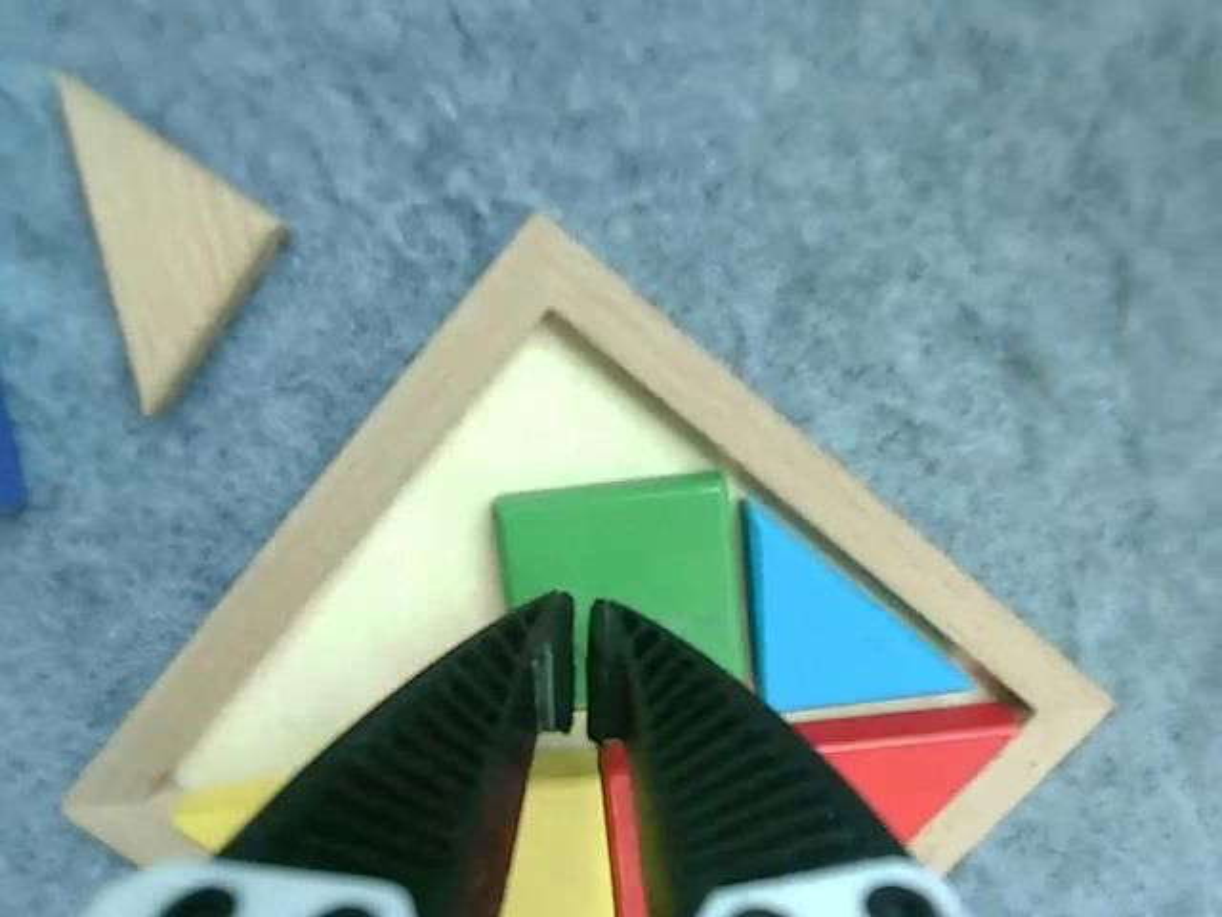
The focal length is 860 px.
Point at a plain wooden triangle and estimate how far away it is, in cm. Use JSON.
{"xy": [184, 243], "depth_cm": 11.9}
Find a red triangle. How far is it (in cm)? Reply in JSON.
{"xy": [905, 763], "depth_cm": 14.0}
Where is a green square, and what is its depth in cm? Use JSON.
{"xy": [646, 545], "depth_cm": 13.1}
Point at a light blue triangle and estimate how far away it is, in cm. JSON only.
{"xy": [833, 648], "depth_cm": 13.5}
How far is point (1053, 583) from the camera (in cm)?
14.5
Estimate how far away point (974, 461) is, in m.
0.140
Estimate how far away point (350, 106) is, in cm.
12.5
